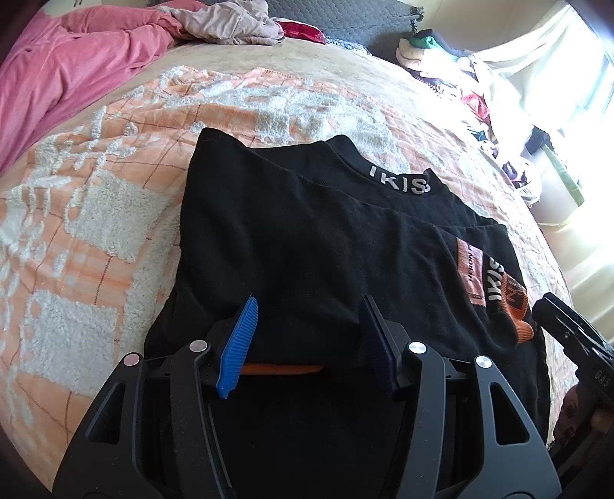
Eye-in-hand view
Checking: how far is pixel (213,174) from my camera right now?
Estimated at 14.7 cm.
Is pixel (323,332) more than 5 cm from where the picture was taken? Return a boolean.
true
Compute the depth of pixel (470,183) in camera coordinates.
Maybe 32.8 cm.
